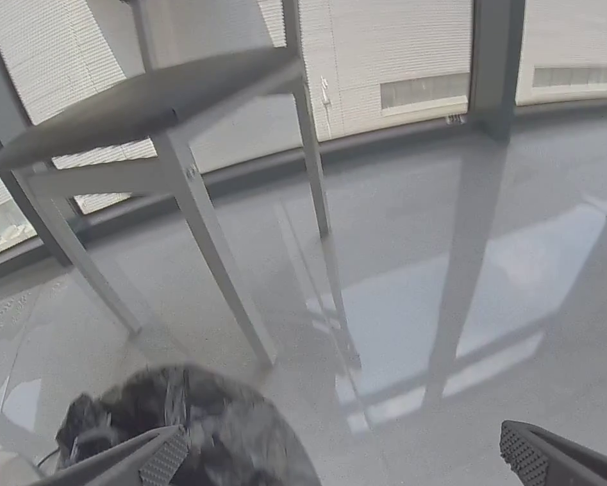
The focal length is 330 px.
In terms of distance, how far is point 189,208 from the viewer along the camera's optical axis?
0.351 m

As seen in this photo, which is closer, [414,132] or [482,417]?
[482,417]

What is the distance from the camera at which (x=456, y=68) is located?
1.010 metres

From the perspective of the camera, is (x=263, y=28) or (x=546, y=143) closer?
(x=263, y=28)

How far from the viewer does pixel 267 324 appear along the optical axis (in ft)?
2.057

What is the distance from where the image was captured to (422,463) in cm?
38.0

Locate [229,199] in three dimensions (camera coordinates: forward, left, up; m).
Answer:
(1.006, 0.227, 0.132)

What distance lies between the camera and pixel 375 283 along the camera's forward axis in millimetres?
649

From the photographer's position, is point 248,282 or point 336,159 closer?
point 248,282

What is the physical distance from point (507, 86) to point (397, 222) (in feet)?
2.109

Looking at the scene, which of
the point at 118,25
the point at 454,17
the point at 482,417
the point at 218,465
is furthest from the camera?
the point at 454,17

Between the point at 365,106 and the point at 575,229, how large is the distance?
0.730 m

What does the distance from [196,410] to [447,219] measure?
688mm

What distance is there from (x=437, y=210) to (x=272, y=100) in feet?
1.933

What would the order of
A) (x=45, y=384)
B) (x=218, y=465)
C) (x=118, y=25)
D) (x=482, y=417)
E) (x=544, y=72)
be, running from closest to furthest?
(x=218, y=465)
(x=482, y=417)
(x=45, y=384)
(x=118, y=25)
(x=544, y=72)

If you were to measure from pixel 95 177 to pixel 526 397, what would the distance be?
2.199 ft

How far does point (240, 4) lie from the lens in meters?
0.783

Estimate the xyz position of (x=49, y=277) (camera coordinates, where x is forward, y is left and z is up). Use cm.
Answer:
(88.7, 78.7, -9.5)

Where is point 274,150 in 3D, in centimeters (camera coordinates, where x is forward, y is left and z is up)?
(106.2, 9.5, 29.9)

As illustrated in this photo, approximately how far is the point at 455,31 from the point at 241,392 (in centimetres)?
120.3

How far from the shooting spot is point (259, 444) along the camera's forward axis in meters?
0.222

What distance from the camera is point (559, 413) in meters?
0.371

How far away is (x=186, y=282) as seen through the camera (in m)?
0.758
